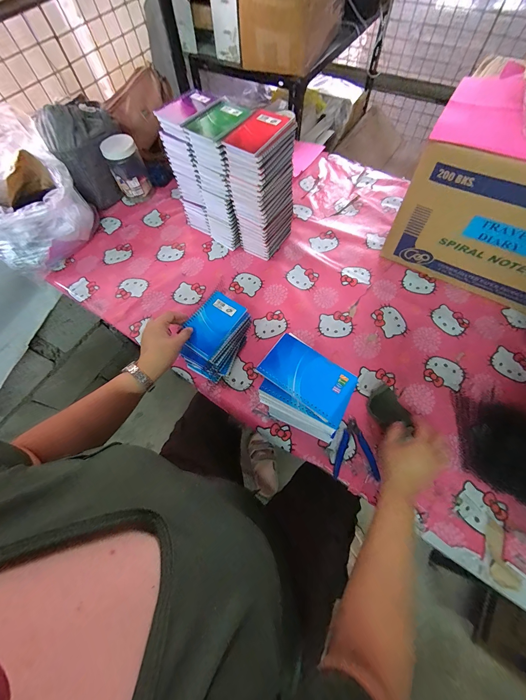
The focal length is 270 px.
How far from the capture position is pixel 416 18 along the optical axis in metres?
1.19

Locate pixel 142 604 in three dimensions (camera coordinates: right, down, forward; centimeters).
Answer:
(-8.5, 17.9, 19.2)

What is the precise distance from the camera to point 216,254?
0.78 metres

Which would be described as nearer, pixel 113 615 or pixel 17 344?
pixel 113 615

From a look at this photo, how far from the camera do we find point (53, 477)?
23.8 cm

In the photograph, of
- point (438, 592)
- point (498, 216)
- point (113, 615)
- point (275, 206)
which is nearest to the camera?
point (113, 615)

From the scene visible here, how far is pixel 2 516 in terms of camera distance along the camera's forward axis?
0.19 metres

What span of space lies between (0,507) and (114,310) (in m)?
0.60

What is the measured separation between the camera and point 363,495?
0.50m

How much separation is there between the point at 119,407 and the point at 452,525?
599mm

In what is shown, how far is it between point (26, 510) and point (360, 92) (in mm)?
1887

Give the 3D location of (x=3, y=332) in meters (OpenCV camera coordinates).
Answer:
(-0.855, -0.059, 0.896)

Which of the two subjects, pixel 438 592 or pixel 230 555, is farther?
pixel 438 592

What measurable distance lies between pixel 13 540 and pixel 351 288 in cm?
71.1

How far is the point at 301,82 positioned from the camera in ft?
2.88

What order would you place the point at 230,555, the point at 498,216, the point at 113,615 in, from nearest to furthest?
the point at 113,615
the point at 230,555
the point at 498,216

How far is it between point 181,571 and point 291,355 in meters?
0.29

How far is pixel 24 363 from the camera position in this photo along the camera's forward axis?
97.7 centimetres

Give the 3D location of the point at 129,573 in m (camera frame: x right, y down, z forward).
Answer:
(-0.101, 0.170, 0.206)

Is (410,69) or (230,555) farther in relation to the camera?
(410,69)

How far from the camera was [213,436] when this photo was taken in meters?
0.65

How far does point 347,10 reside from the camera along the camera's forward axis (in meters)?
1.05

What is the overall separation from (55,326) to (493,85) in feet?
4.50
